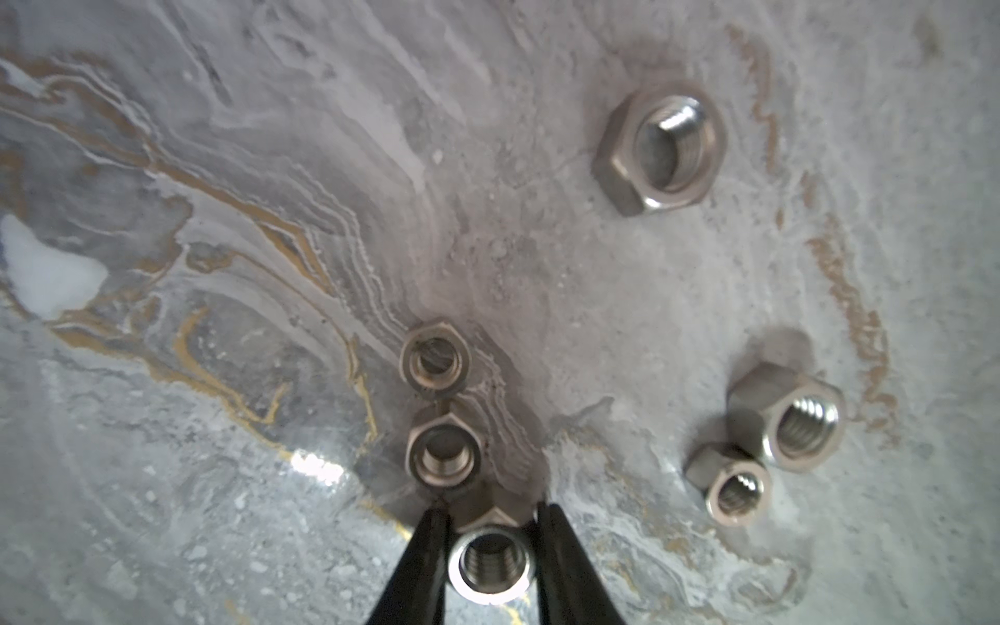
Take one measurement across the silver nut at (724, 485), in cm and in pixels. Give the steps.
Real size: about 1.7 cm
Edge pixels: (704, 503), (753, 460)
Size in pixels = sqrt((753 - 704)^2 + (503 - 460)^2) = 65 px
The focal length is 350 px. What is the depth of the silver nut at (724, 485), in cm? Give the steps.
Distance = focal length * real size / size in pixels = 350 * 1.7 / 65 = 9.2 cm
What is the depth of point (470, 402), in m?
0.092
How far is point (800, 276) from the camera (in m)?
0.094
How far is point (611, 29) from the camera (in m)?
0.079
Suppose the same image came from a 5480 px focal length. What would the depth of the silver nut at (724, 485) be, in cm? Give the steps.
Distance = focal length * real size / size in pixels = 5480 * 1.7 / 65 = 143.3 cm
